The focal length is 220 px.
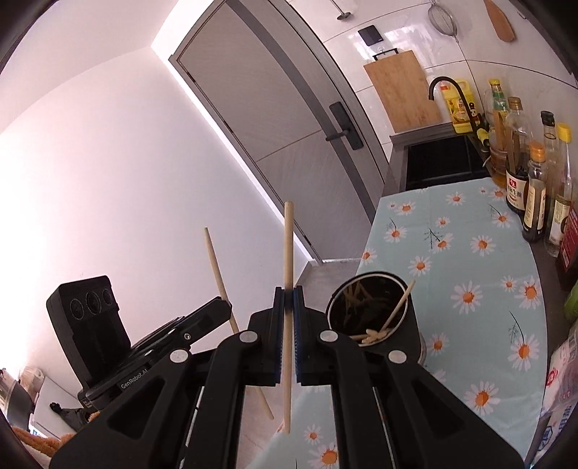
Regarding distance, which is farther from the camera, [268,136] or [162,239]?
[268,136]

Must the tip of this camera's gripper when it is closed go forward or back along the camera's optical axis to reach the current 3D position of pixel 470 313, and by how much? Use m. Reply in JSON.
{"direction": "forward", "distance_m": 0.134}

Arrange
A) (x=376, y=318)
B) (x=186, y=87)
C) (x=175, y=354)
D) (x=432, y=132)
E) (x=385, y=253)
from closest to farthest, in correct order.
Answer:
(x=175, y=354) < (x=376, y=318) < (x=385, y=253) < (x=432, y=132) < (x=186, y=87)

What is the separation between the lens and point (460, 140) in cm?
68.3

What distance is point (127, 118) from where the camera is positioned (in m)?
0.97

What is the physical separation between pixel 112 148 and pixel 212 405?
1467 millimetres

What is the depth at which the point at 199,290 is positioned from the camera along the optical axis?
4.279 ft

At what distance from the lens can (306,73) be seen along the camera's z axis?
91.0 cm

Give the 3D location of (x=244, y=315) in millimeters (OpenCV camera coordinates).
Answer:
(-305, 550, 1526)

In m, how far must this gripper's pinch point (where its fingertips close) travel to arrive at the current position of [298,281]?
1.87

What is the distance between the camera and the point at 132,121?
1.00m

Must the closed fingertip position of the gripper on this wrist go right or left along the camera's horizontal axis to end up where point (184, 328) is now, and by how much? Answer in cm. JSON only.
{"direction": "left", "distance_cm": 7.7}

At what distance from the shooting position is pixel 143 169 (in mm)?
1085

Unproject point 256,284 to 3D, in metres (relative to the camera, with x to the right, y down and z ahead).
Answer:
(-0.228, 0.338, 1.626)

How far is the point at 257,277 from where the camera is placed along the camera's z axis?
163.7 cm

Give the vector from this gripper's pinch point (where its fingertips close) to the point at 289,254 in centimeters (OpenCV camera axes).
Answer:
(0.1, -2.7, 0.5)

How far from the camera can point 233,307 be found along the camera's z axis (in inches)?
57.91

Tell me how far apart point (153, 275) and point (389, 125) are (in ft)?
4.95

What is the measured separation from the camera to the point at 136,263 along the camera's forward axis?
1038 millimetres

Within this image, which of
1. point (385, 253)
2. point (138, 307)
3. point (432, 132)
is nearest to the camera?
point (385, 253)

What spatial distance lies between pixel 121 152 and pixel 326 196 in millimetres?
1367

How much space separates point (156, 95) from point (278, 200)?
125.6cm

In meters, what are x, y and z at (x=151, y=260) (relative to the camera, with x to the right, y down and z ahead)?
(-0.778, 0.121, 1.109)

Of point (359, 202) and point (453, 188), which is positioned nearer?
point (453, 188)

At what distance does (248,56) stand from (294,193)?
1.01 metres

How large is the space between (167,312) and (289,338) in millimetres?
1286

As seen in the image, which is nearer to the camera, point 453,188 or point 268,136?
point 453,188
